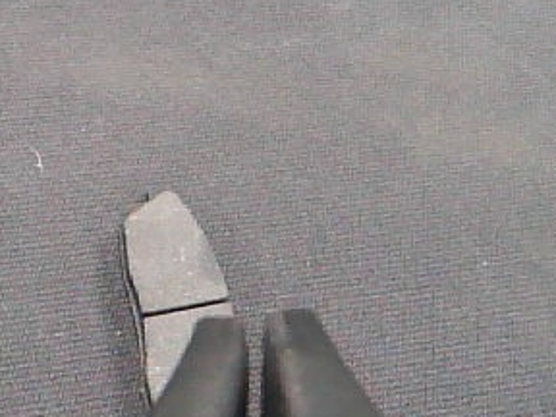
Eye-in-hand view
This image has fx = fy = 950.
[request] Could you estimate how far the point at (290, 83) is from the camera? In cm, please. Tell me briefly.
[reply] The estimated depth of the point at (290, 83) from the camera is 41.8cm.
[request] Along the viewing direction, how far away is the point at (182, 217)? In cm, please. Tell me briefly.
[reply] From where the picture was taken, the point at (182, 217) is about 36.0cm away.
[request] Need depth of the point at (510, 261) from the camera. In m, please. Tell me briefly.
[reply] From where the picture was taken, the point at (510, 261) is about 0.378m away.
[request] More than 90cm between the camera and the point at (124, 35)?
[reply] No
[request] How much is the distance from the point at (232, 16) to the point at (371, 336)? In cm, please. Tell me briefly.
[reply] Straight-line distance, the point at (232, 16) to the point at (371, 336): 17.1cm.
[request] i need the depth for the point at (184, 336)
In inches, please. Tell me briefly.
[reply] From where the picture was taken, the point at (184, 336) is about 13.0in away.
